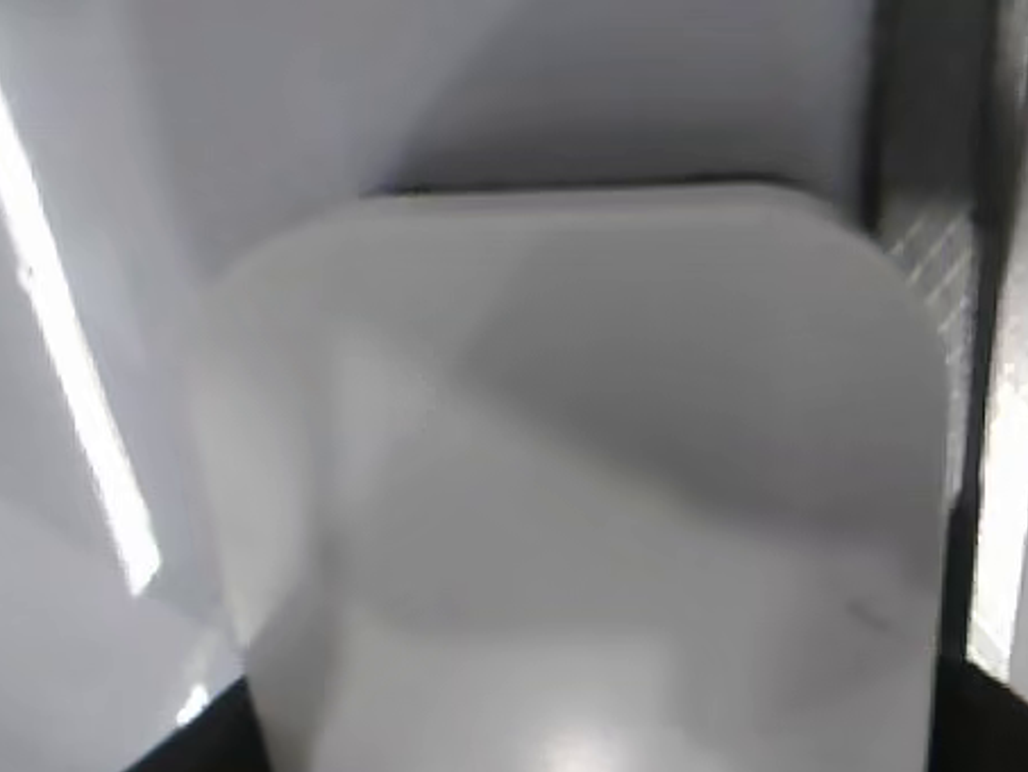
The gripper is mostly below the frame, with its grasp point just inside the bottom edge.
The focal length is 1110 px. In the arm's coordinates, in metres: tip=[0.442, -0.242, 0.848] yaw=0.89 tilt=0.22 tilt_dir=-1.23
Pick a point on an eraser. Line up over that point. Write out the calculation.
Eraser: at (591, 639)
Going straight down, the gripper lands at: (604, 737)
Error right in the picture ≈ 0.000 m
Error up in the picture ≈ 0.024 m
Picture right, in the arm's axes = (cos(yaw), sin(yaw)) = (cos(0.89), sin(0.89)) = (0.629, 0.777)
Picture up, in the arm's axes = (-sin(yaw), cos(yaw)) = (-0.777, 0.629)
Move = error right × picture right + error up × picture up = 0.000 × (0.629, 0.777) + 0.024 × (-0.777, 0.629) = (-0.019, 0.015) m
Goal = tip + move = (0.442, -0.242) + (-0.019, 0.015) = (0.423, -0.227) m
Distance to move = √((-0.019)² + 0.015²) = 0.024 m
Lined up to begin with (within 0.02 m)? 0.024 ≥ 0.02, so no
